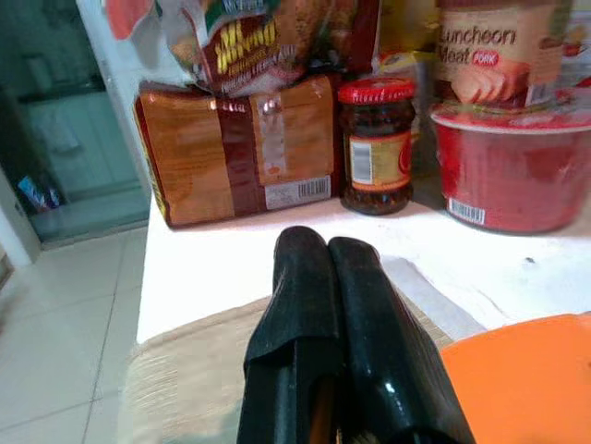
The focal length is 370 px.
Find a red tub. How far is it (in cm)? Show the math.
Position in the image: (515, 171)
Opposite edges: (511, 116), (518, 232)
Size in pixels = √((518 - 511)² + (232 - 116)²) = 116 px
Actual size ≈ 8.6 cm
Depth = focal length · actual size / size in pixels = 370 · 8.6 / 116 = 27.4 cm
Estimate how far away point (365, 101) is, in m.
0.290
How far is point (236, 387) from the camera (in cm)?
19.2
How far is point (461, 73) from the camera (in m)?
0.292
